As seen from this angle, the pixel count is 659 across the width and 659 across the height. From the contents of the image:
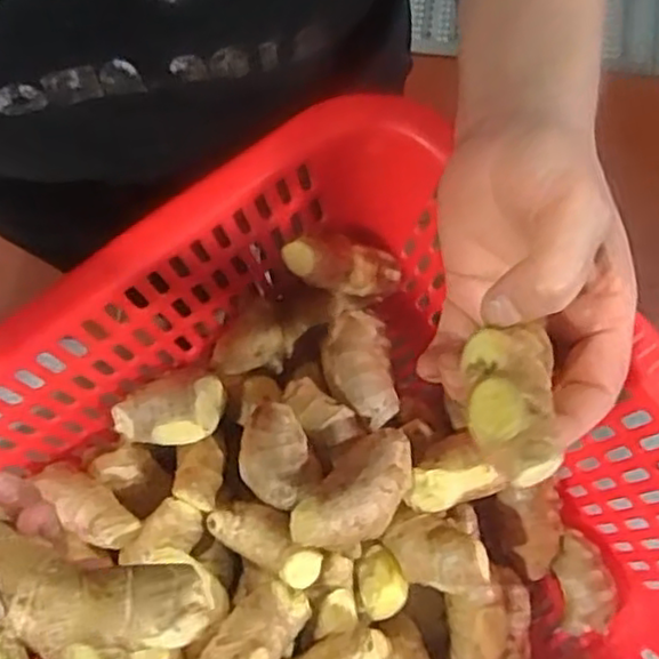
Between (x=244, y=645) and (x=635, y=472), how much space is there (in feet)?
0.62

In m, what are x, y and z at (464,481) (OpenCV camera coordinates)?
(0.065, 0.073, 0.368)

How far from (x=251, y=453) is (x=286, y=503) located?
29mm

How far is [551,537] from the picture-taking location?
397 mm

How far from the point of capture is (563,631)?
0.41m

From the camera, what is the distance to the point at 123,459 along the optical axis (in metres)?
0.39

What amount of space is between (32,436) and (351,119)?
215mm

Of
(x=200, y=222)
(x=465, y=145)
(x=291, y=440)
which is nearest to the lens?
(x=465, y=145)

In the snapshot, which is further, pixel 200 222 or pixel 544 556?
pixel 544 556

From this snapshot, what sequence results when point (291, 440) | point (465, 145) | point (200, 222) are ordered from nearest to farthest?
point (465, 145) < point (200, 222) < point (291, 440)

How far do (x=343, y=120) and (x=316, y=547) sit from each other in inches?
7.46

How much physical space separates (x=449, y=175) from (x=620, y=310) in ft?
0.28

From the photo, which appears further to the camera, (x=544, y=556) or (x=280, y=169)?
(x=544, y=556)

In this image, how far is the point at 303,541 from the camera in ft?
1.13

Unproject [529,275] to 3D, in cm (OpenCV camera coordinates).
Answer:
(6.5, -1.7, 24.9)

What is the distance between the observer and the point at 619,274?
27.1 centimetres

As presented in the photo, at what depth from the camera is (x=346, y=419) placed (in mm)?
386

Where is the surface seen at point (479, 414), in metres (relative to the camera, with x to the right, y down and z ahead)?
(0.045, 0.026, 0.232)

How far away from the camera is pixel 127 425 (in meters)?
0.38

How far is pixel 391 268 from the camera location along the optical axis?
1.346 feet

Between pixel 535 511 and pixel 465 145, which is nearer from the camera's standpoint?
pixel 465 145

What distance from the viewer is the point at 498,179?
0.28 meters

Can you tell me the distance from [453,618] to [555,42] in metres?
0.27
